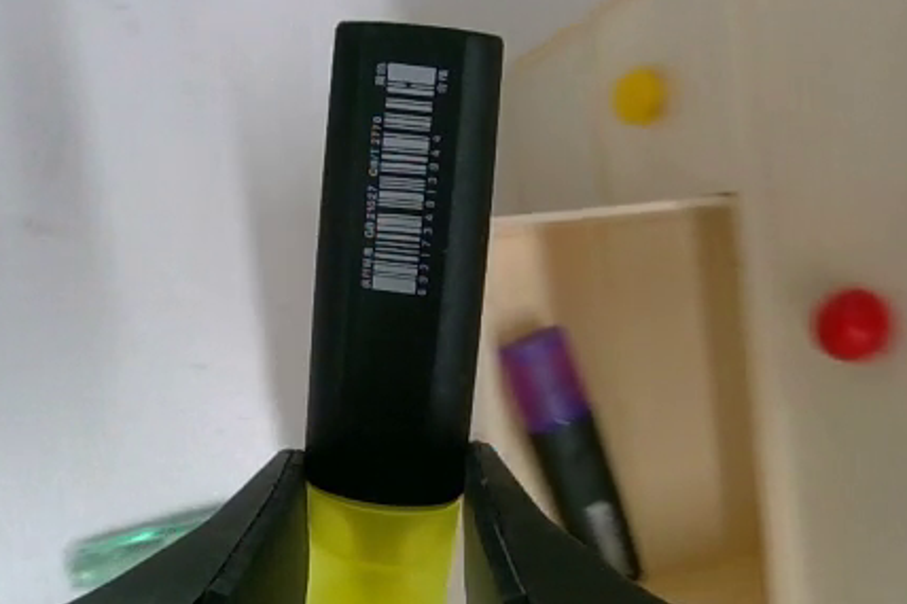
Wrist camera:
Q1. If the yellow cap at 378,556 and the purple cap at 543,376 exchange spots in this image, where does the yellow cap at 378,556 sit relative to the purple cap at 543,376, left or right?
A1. right

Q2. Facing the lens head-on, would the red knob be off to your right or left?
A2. left

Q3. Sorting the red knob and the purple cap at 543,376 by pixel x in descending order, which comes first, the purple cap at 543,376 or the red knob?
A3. the red knob

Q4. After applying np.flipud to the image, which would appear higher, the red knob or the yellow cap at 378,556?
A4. the yellow cap

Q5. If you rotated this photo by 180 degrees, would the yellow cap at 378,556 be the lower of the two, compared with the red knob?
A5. no

